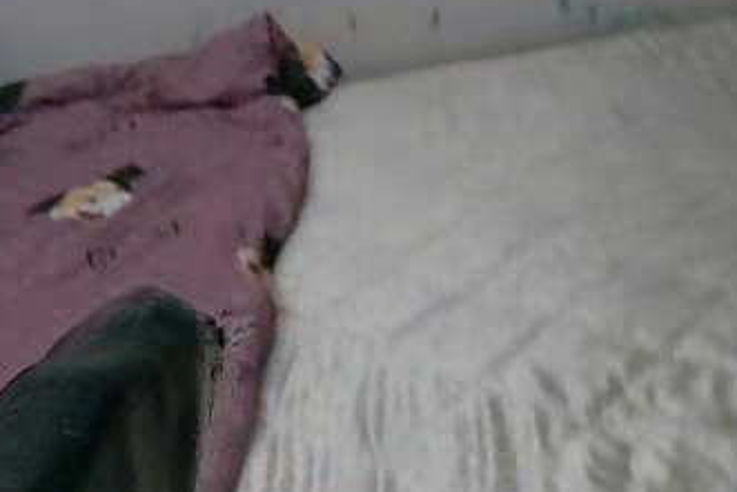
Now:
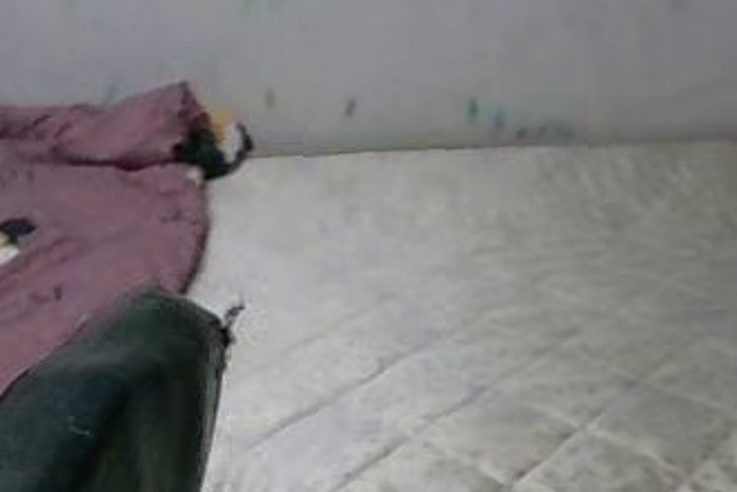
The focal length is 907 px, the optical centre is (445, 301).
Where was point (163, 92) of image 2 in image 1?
[247, 26]
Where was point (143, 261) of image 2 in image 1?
[251, 189]
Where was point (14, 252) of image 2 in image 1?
[127, 197]
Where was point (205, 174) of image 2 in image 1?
[300, 103]
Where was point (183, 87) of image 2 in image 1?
[267, 18]
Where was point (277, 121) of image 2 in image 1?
[362, 43]
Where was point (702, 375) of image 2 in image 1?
out of view
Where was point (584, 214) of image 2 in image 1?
[698, 89]
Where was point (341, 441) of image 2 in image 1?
[482, 331]
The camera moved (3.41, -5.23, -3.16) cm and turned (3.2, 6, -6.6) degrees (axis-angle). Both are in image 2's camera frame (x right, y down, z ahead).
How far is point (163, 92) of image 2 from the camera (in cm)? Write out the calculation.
Same point in image 1: (247, 26)
Lens distortion: small
With the camera's turn undone = (247, 26) rotated by (-3.2, -6, 6.6) degrees = (180, 47)
Shift in y = 47 - 92 = -45 px
Pixels from centre = 47 - 301 = -254 px
Depth = (focal length × move down - pixels from centre × move ahead) / shift = (907 × (-5.23) - (-254) × (-3.16)) / (-45) = (-4743.61 - 802.64) / (-45) = -5546.25 / (-45) = 123.2 cm
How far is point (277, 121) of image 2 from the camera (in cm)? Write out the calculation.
Same point in image 1: (362, 43)
Lens distortion: small
With the camera's turn undone = (362, 43) rotated by (-3.2, -6, 6.6) degrees = (295, 81)
Shift in y = 81 - 121 = -40 px
Pixels from centre = 81 - 301 = -220 px
Depth = (focal length × move down - pixels from centre × move ahead) / shift = (907 × (-5.23) - (-220) × (-3.16)) / (-40) = (-4743.61 - 695.2) / (-40) = -5438.81 / (-40) = 136.0 cm
